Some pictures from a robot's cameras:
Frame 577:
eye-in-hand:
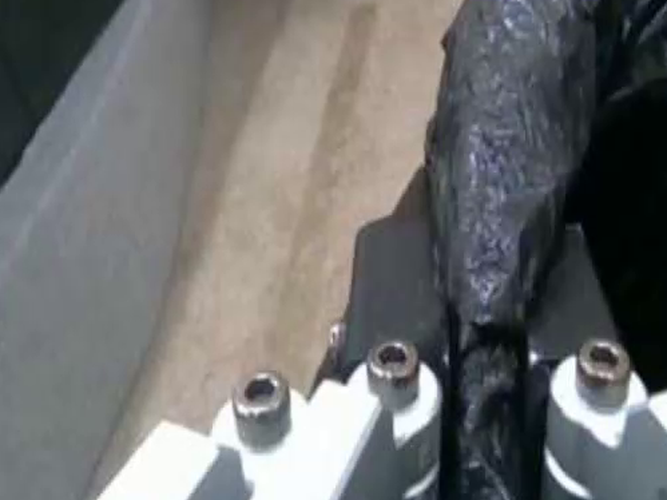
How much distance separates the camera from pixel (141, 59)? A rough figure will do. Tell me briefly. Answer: Approximately 69 cm.
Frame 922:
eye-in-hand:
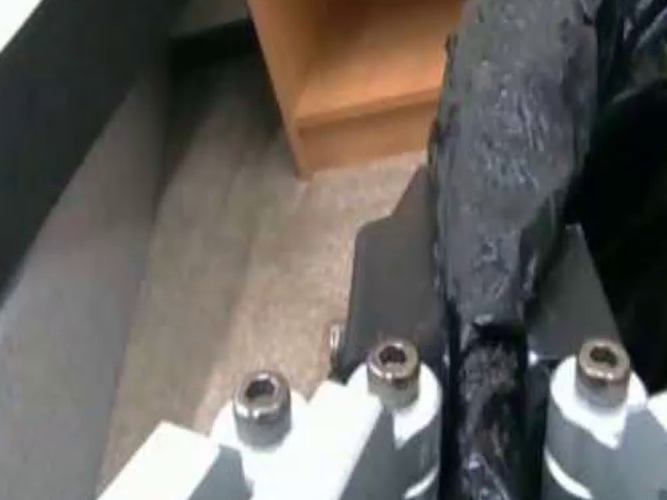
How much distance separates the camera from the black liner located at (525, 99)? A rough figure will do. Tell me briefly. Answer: About 11 cm from the camera.
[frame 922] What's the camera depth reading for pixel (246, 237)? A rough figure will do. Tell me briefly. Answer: 79 cm or so.
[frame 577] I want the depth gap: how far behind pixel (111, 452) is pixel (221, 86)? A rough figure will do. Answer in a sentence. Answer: Depth difference is 35 cm.
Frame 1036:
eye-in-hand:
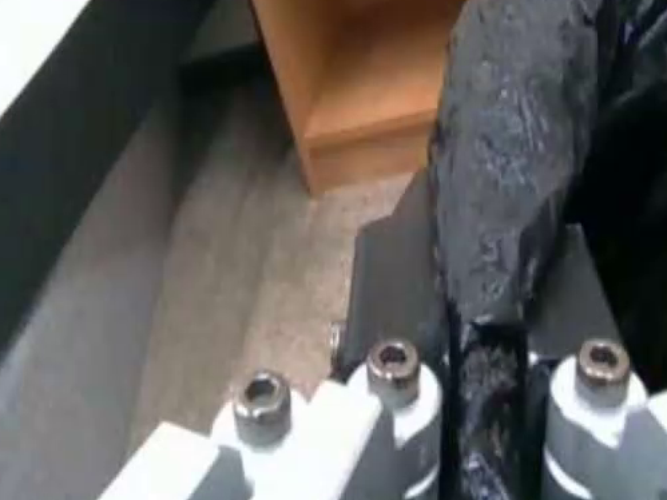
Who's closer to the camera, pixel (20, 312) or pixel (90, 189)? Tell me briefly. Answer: Pixel (20, 312), it seems.
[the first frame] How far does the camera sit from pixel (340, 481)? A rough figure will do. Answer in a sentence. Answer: The camera is 7 cm from pixel (340, 481).
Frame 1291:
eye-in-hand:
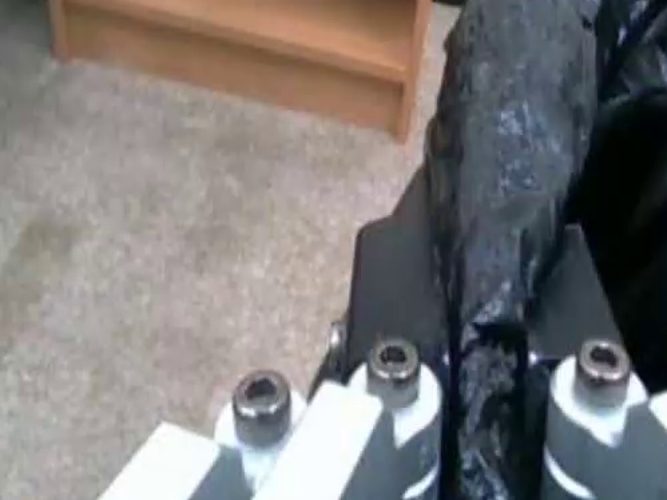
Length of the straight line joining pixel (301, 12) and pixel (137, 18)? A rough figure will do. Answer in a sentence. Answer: They're about 17 cm apart.
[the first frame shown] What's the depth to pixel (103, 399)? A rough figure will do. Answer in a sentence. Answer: It's about 59 cm away.
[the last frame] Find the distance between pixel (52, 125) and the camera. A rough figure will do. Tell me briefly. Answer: Looks like 65 cm.
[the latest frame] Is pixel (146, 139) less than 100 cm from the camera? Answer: yes
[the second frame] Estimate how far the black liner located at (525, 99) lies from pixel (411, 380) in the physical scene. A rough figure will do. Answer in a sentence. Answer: I'd say 4 cm.
